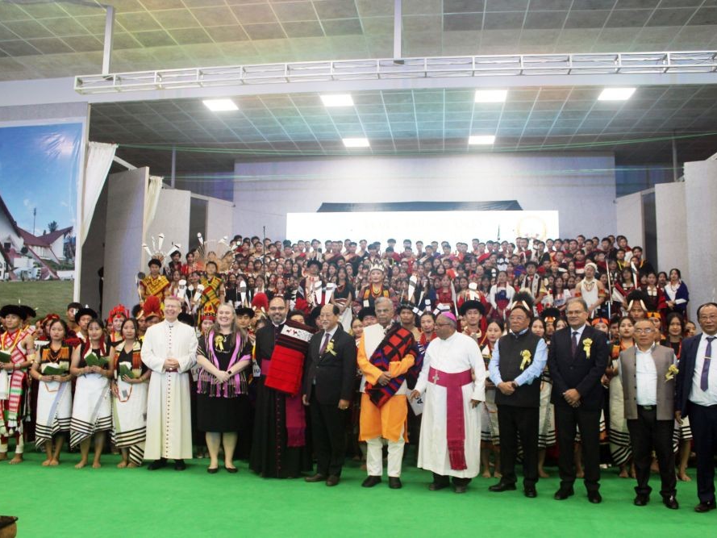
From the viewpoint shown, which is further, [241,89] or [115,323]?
[241,89]

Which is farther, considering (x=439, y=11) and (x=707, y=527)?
(x=439, y=11)

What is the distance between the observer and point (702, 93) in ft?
34.8

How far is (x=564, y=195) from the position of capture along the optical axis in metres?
14.1

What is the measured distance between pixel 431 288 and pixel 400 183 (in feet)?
18.5

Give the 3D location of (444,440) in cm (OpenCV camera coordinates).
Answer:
(69, 137, 512)

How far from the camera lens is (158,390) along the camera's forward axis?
228 inches

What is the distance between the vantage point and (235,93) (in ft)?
32.0

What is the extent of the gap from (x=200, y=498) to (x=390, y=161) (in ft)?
35.9

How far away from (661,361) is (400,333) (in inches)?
79.0

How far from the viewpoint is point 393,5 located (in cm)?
909

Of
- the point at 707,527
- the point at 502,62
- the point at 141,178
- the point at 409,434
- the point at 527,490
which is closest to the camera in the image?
the point at 707,527

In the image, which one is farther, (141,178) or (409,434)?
(141,178)

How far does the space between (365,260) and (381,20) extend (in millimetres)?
3766

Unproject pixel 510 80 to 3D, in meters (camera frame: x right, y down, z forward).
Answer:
(2.17, -2.69, 9.15)

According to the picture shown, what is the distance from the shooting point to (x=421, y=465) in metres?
5.17

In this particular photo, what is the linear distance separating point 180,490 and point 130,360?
58.9 inches

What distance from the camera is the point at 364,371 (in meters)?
5.30

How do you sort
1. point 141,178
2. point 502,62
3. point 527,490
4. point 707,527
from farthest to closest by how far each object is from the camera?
point 141,178 → point 502,62 → point 527,490 → point 707,527

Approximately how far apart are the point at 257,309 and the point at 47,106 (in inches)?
240

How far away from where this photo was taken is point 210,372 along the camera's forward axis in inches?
223

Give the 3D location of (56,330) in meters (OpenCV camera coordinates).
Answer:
(-2.87, 0.58, 6.12)

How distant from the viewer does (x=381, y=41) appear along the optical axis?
10.3 meters
